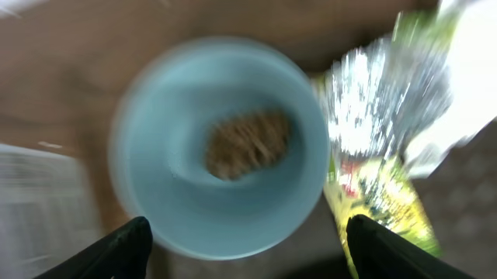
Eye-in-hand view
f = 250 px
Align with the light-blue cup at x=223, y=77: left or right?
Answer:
My answer: left.
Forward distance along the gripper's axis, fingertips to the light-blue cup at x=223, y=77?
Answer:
That'd be 9.6 centimetres.
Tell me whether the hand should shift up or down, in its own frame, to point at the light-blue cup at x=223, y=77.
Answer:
You'd move up.
